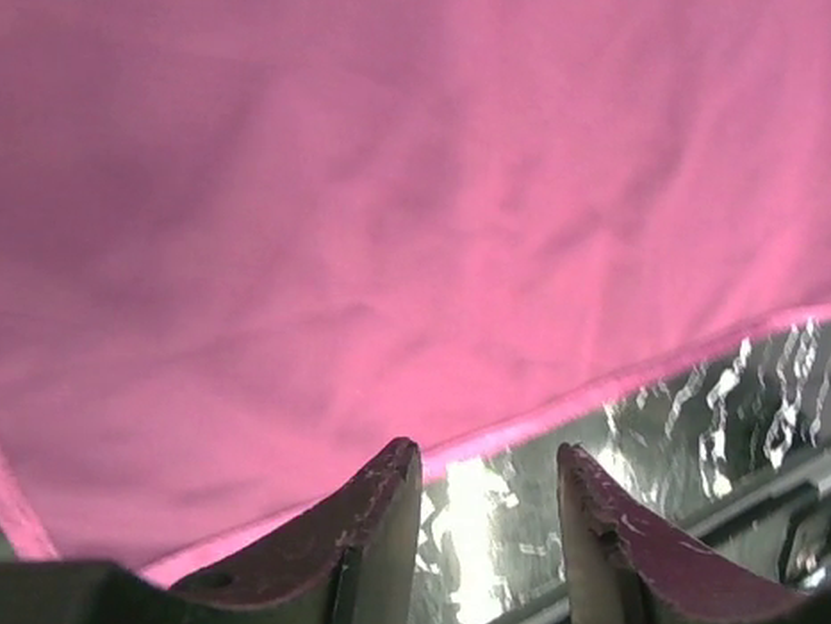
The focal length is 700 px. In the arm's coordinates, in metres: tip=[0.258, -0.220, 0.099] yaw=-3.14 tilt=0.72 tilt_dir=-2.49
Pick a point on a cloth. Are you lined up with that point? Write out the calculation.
Cloth: pixel (287, 202)
Where the gripper would land if lowered vertically: (328, 324)
Error right in the image ~ -0.008 m
Error up in the image ~ 0.039 m
Image right, in the arm's axes = (cos(yaw), sin(yaw)) = (cos(-3.14), sin(-3.14)) = (-1.000, -0.002)
Image up, in the arm's axes = (-sin(yaw), cos(yaw)) = (0.002, -1.000)
Move = error right * image right + error up * image up = -0.008 * (-1.000, -0.002) + 0.039 * (0.002, -1.000) = (0.008, -0.039) m
Goal = tip + move = (0.258, -0.220) + (0.008, -0.039) = (0.266, -0.259) m
Length of the move = sqrt(0.008**2 + (-0.039)**2) = 0.040 m
Lined up (within 0.02 m)? 0.040 >= 0.02, so no
